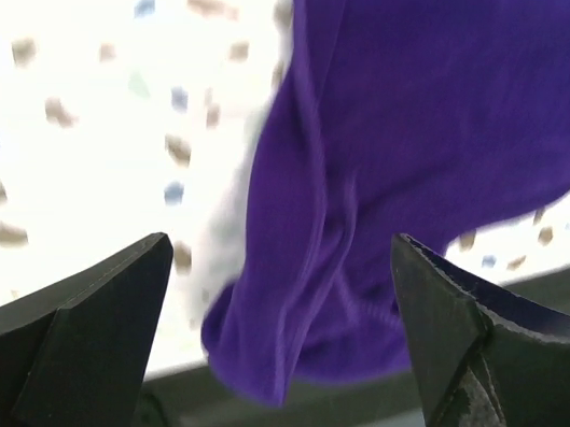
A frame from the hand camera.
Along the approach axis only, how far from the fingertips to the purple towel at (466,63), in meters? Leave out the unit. 0.137
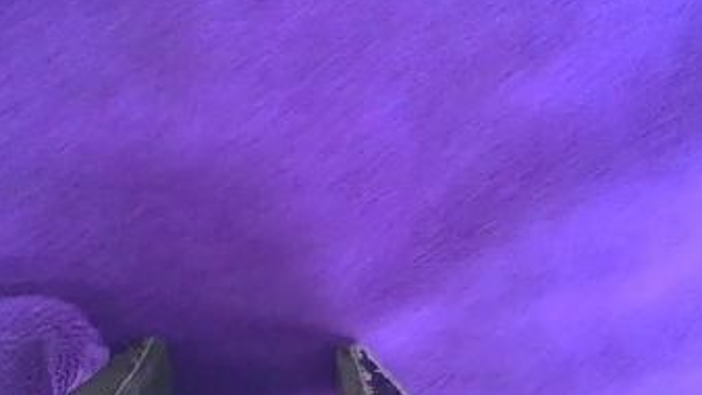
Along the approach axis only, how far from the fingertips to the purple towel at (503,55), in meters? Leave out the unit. 0.034
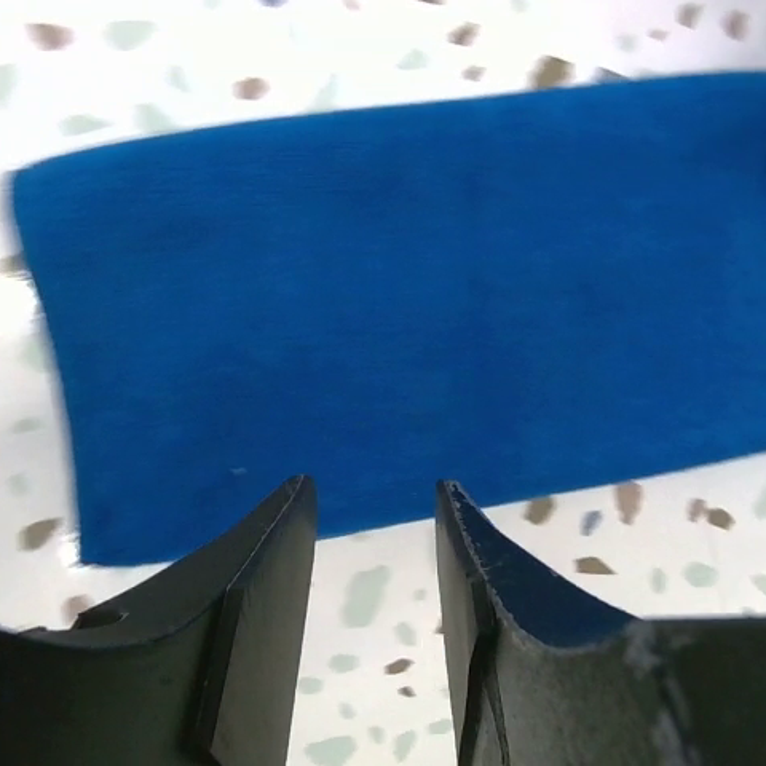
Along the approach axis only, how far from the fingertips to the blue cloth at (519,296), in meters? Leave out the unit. 0.100
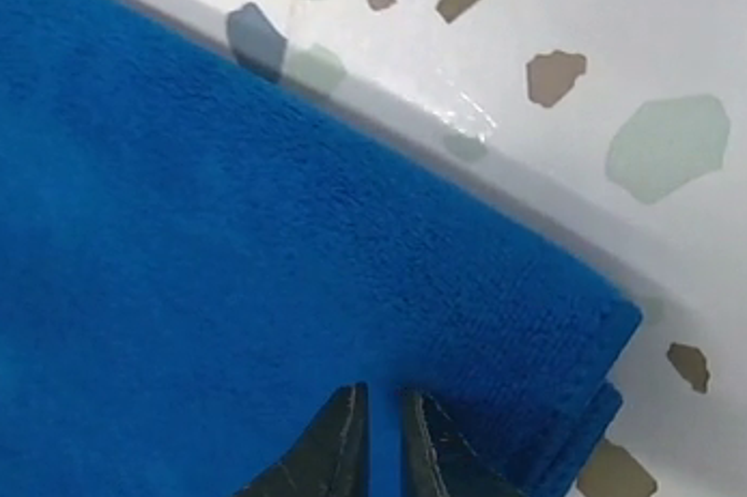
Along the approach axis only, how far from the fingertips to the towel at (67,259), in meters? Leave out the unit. 0.048
